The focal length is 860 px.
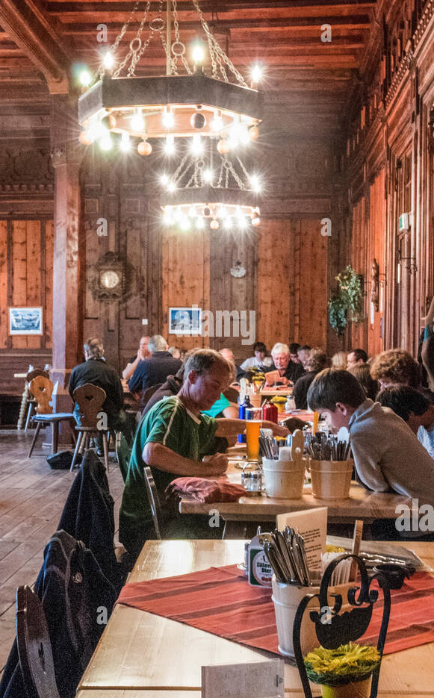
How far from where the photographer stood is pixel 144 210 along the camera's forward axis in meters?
12.8

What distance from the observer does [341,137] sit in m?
12.5

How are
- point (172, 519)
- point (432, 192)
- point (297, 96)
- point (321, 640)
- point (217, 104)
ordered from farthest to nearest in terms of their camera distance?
point (297, 96) > point (432, 192) > point (217, 104) > point (172, 519) > point (321, 640)

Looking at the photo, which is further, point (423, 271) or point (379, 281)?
point (379, 281)

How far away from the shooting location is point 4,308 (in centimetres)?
1313

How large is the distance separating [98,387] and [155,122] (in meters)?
3.83

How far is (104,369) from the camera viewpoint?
28.8 ft

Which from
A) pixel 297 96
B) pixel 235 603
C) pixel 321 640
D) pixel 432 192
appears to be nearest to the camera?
pixel 321 640

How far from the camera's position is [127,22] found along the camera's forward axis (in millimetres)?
8335

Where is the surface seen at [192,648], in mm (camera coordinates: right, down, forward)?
(-51, 625, 1794)

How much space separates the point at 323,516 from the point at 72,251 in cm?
908

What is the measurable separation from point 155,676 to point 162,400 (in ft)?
7.15

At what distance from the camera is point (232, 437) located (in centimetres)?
489

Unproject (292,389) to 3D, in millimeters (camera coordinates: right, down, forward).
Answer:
(812, 434, 9294)

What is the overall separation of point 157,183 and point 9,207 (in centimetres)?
233

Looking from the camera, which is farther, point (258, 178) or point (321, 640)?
point (258, 178)

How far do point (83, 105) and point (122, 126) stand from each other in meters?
0.30

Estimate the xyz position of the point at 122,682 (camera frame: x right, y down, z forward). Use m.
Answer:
(-0.18, 0.63, 1.61)

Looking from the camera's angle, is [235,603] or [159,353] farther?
[159,353]

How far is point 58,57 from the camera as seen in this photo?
9922mm

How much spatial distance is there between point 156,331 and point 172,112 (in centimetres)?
796

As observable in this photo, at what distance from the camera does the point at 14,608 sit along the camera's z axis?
179 inches

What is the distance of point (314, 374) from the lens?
826 centimetres
